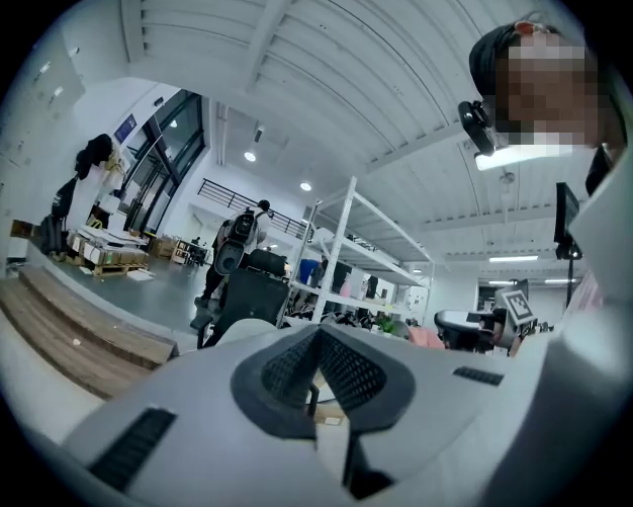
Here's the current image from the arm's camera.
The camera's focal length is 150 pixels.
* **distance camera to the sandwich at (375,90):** sandwich not found
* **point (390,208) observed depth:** 9.2 ft
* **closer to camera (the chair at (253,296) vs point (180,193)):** the chair at (253,296)
